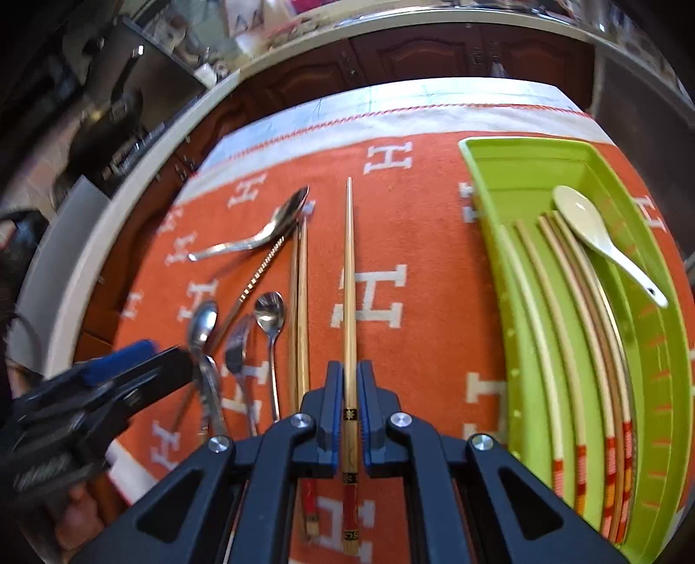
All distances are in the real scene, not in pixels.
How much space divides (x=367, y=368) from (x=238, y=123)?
0.809 m

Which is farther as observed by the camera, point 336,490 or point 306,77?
point 306,77

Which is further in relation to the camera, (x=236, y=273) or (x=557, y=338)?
(x=236, y=273)

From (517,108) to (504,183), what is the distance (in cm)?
17.9

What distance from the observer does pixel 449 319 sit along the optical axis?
0.149 meters

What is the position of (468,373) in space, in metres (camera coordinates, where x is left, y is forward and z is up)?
(-0.066, 0.132, -0.041)

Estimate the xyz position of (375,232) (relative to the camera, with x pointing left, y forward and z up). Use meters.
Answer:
(-0.021, 0.194, 0.050)

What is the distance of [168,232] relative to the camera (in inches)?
13.11

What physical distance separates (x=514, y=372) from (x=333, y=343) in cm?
10.8

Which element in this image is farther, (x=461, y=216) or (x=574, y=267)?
(x=461, y=216)

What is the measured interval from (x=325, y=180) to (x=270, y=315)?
0.145 m

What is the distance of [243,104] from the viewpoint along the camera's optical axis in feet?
1.998

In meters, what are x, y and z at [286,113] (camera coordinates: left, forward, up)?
(0.115, 0.396, 0.346)

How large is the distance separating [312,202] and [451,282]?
0.482 ft

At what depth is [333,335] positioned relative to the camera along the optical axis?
170 mm

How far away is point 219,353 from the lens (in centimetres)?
19.6

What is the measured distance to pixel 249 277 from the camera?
0.719ft

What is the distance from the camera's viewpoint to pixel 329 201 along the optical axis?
227 millimetres

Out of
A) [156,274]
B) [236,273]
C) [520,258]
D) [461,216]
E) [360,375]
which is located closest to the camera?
[360,375]

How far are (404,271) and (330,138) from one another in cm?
21.5

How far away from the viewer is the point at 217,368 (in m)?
0.189

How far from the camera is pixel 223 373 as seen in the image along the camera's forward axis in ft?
0.612

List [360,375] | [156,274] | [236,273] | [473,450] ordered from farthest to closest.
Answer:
[156,274], [236,273], [360,375], [473,450]
